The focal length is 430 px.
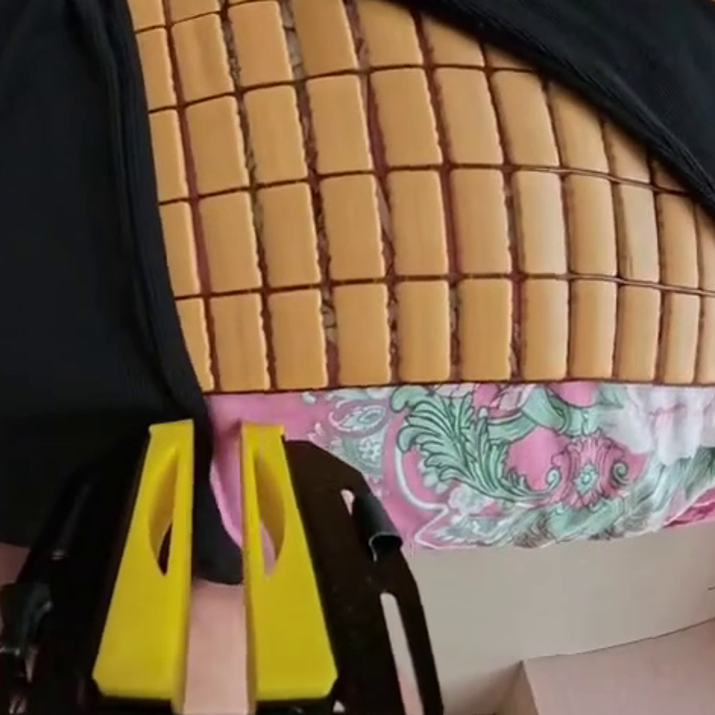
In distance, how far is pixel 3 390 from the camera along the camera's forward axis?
0.569 feet

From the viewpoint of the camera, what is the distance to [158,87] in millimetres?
156

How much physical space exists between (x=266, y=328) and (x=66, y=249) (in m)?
0.103

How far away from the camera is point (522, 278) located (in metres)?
0.175

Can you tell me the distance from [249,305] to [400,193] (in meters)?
0.076

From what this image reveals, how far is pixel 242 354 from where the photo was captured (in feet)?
0.589

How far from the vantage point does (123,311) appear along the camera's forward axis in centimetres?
17.2

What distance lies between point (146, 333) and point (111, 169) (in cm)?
7.7

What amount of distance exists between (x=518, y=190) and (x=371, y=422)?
116 mm

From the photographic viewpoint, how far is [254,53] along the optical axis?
0.508 ft

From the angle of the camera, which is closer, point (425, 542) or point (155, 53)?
point (155, 53)

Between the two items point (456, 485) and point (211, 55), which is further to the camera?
point (456, 485)

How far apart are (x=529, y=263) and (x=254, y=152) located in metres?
0.118

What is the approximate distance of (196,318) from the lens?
17.6 cm

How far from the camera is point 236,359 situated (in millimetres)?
180

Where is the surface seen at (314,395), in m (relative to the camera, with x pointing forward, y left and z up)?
(0.186, 0.018, -0.016)

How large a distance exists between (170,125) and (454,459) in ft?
0.633

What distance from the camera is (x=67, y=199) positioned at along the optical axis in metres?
0.160

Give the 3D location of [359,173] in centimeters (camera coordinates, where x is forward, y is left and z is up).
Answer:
(16.7, -0.4, 7.3)

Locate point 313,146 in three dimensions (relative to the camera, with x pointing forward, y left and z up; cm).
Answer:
(16.4, 1.3, 8.5)
